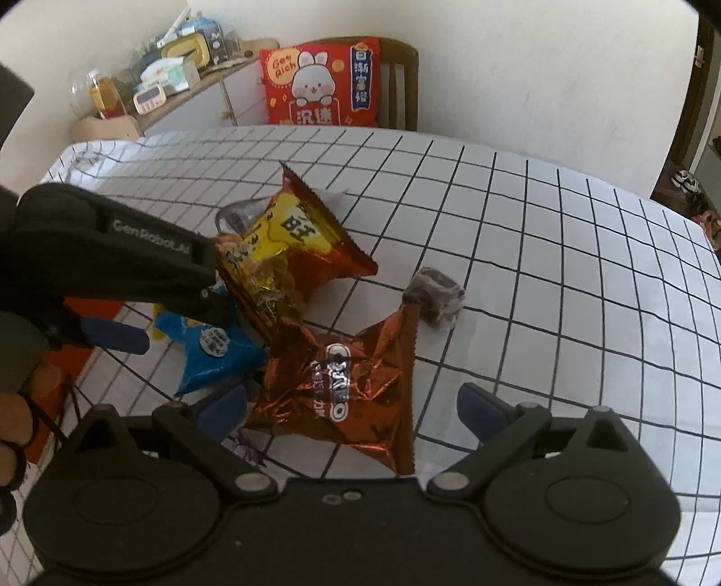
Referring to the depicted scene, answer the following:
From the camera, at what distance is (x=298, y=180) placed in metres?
0.219

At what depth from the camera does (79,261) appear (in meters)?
0.083

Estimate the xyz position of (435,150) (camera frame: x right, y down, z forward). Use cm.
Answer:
(9.2, -17.8, 34.4)

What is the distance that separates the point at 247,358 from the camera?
0.634ft

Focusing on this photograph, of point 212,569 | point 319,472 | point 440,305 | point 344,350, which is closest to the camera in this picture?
point 212,569

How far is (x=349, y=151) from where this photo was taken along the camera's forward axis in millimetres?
360

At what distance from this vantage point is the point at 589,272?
0.743 ft

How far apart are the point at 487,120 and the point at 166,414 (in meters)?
1.055

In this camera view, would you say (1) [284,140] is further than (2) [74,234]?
Yes

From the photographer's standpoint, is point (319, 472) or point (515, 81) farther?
point (515, 81)

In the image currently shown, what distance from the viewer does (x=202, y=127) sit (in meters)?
0.701

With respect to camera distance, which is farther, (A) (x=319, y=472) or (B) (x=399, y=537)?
(A) (x=319, y=472)

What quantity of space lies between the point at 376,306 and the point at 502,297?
0.092m

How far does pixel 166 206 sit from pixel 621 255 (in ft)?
1.629

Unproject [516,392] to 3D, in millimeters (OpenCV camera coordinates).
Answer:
(99, 52, 184)

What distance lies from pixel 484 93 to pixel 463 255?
82.5 centimetres

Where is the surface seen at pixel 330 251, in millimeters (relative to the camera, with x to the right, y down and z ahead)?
(-15, -34, 205)

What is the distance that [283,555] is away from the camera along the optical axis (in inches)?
1.54

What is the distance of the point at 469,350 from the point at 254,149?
37.0 cm

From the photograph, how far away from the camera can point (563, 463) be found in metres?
0.056

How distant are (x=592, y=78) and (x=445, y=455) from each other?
1005mm

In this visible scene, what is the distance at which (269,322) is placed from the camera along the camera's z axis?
0.203 meters

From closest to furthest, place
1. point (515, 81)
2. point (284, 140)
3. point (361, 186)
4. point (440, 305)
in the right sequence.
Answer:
point (440, 305), point (361, 186), point (284, 140), point (515, 81)
